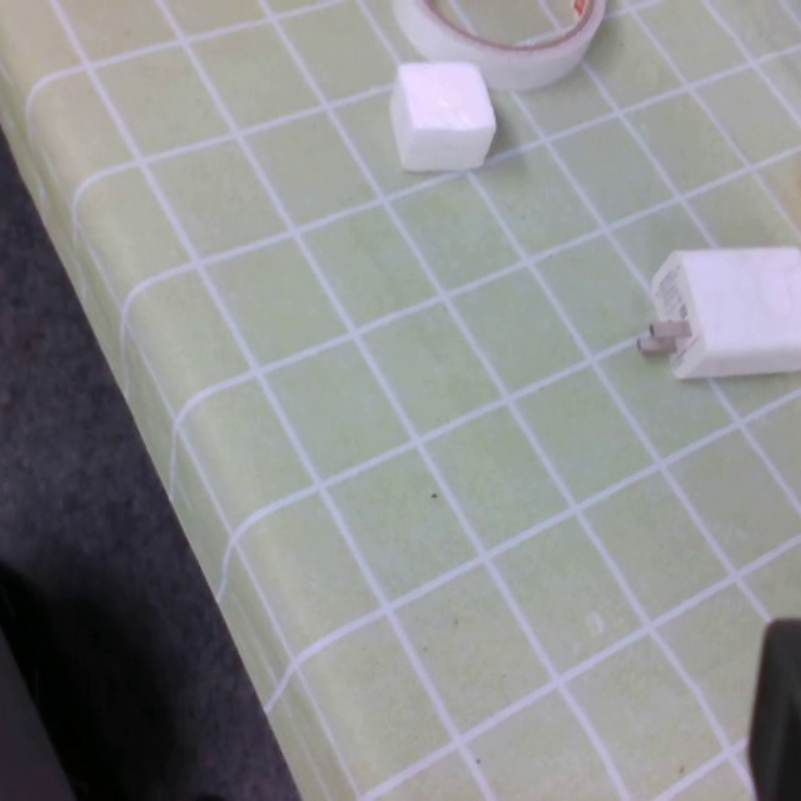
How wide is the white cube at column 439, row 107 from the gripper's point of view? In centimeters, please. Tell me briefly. Just about 3.9cm.
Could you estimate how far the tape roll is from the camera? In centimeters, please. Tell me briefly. 41.8cm or so.
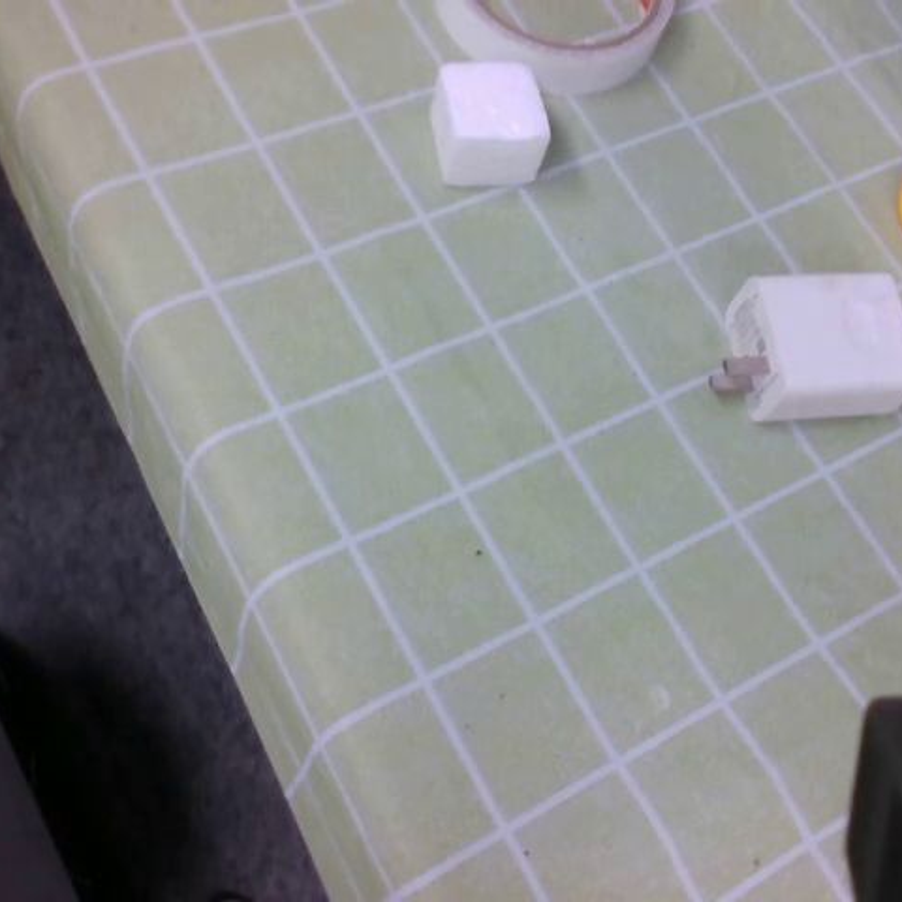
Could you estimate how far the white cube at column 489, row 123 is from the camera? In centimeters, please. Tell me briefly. 37.9cm or so.
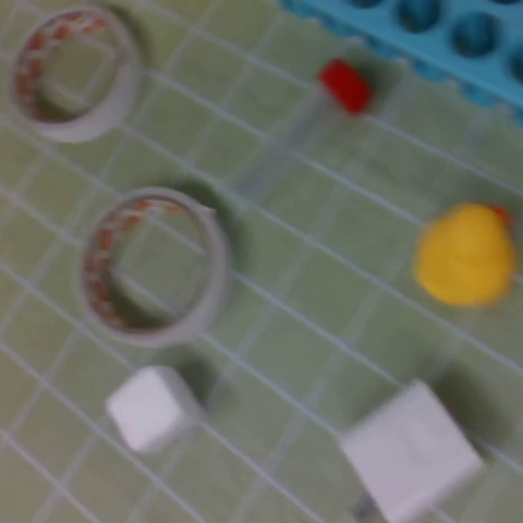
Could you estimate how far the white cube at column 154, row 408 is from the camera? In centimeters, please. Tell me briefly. 34.3cm or so.
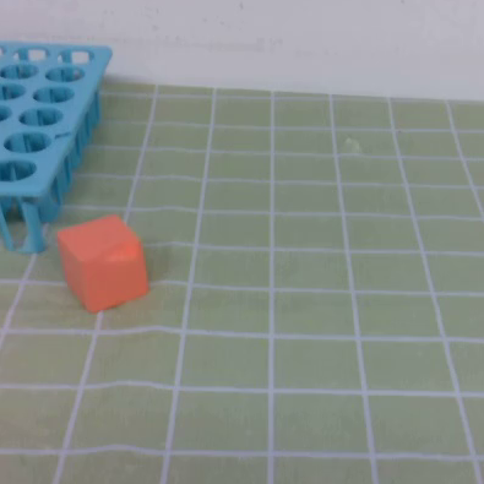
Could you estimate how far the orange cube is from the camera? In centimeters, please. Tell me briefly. 38.7cm or so.
